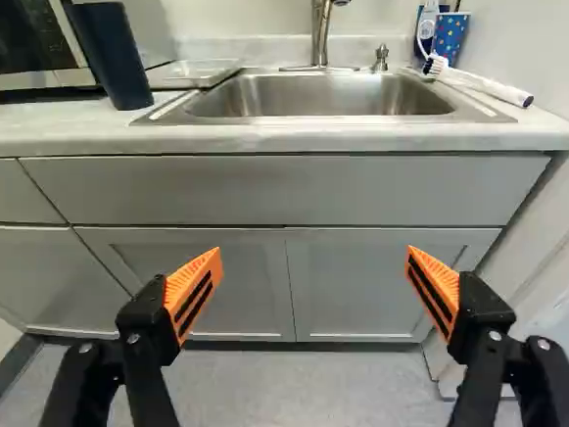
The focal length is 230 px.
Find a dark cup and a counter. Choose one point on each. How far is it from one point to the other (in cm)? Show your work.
Dark cup: pixel (113, 54), depth ≈ 39.8 cm
Counter: pixel (381, 135), depth ≈ 35.9 cm
Gap across the image ≈ 47.9 cm
Depth gap = 39.8 - 35.9 = 3.9 cm
Distance = √(gap across the image² + depth gap²) = √(47.9² + 3.9²) = 48.1 cm
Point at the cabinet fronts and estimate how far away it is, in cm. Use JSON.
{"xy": [381, 186], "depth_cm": 39.9}
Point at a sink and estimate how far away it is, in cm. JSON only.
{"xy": [322, 100], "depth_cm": 75.9}
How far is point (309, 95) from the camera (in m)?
0.754
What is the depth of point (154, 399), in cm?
8.2
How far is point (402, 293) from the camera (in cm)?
59.2
